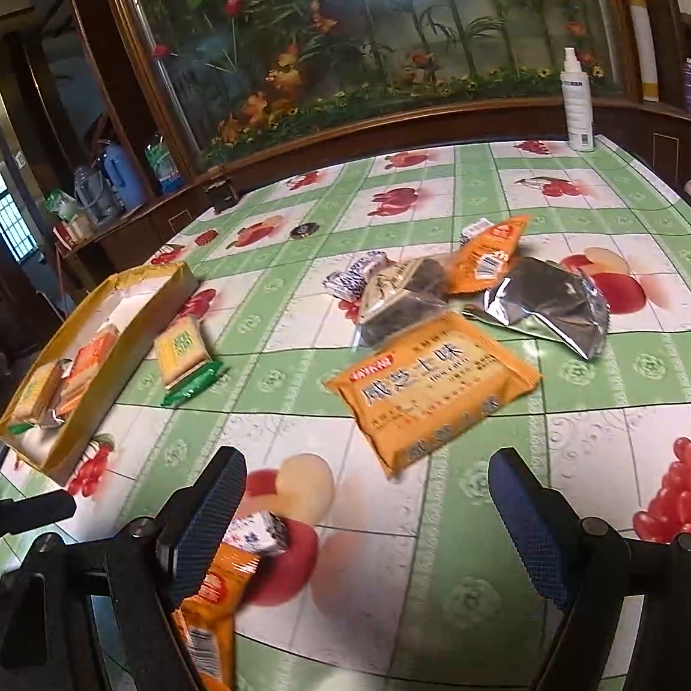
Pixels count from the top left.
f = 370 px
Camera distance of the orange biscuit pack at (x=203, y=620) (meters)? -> The camera is 0.127 meters from the orange biscuit pack at (x=203, y=620).
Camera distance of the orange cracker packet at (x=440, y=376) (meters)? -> The camera is 0.193 meters from the orange cracker packet at (x=440, y=376).
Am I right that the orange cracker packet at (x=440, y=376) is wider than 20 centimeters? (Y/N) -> N
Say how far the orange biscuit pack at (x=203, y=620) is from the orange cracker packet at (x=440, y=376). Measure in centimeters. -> Estimated: 17.4 centimeters.
